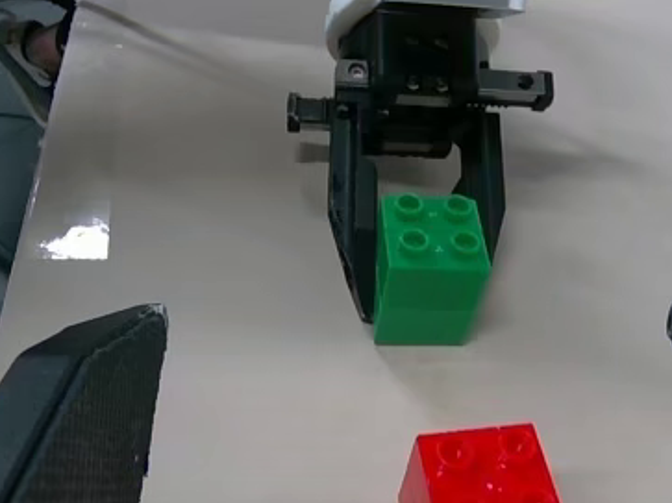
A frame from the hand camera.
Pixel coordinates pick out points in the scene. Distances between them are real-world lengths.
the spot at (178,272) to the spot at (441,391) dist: 9.6 cm
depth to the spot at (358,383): 22.5 cm
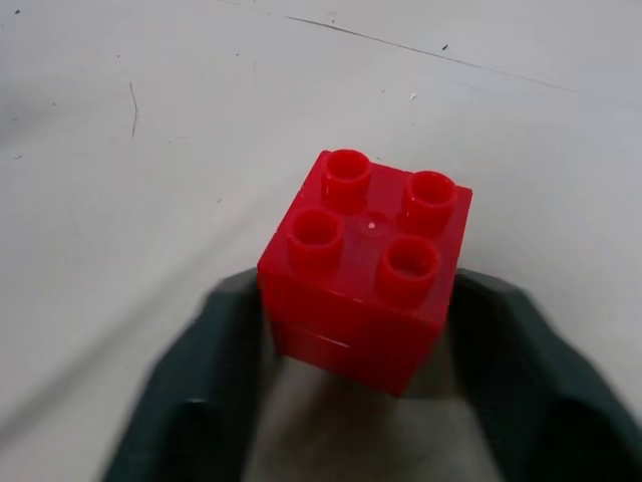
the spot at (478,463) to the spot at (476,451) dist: 0.2 cm
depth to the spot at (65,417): 8.4 cm
